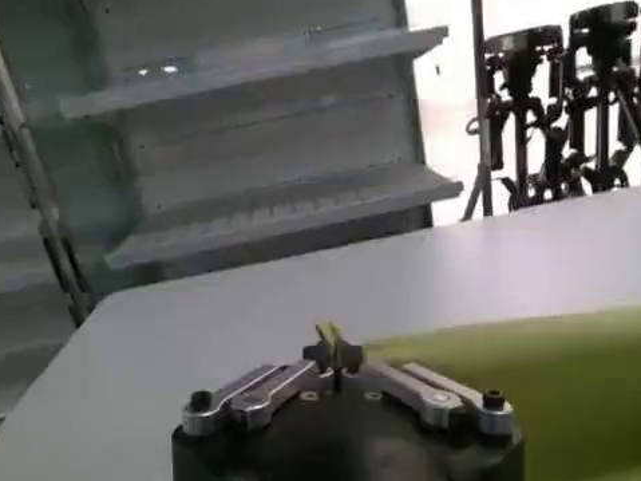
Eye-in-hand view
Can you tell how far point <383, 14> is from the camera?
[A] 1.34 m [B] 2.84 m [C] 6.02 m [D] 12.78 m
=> A
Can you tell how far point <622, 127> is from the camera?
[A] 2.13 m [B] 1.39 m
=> B
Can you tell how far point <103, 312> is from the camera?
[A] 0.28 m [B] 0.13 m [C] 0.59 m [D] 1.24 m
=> C
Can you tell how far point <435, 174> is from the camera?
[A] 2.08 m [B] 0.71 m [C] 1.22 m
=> C
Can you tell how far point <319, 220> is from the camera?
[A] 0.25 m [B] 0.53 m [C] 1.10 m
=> C
